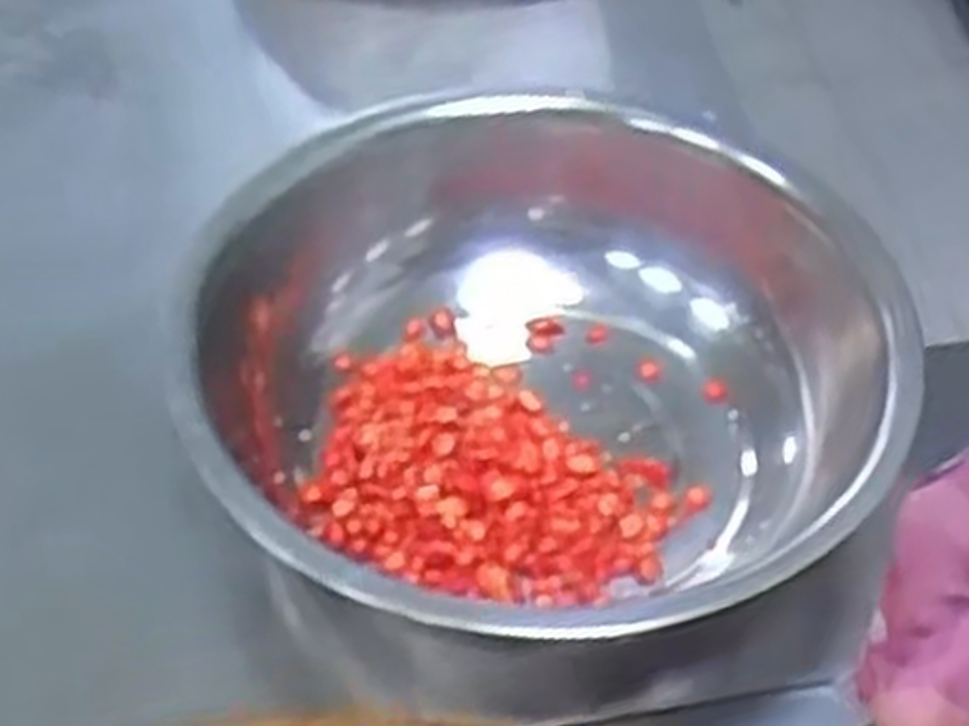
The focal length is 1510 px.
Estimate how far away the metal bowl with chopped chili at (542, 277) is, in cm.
60.1
